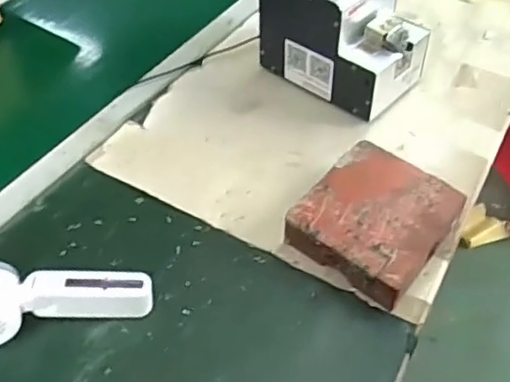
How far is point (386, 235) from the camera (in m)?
0.572
